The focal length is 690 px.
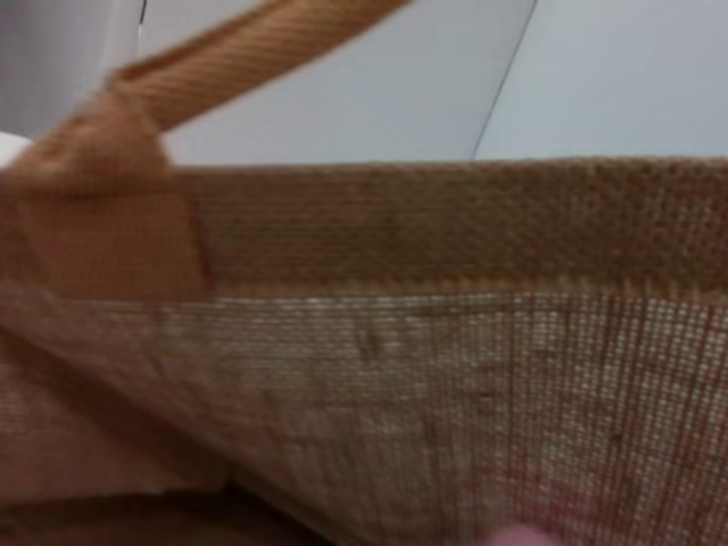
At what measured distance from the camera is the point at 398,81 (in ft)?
2.502

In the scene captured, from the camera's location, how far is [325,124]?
2.432 ft

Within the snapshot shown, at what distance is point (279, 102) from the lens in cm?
71.2

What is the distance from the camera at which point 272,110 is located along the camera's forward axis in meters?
0.714

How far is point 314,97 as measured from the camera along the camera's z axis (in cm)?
72.2

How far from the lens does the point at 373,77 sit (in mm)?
740
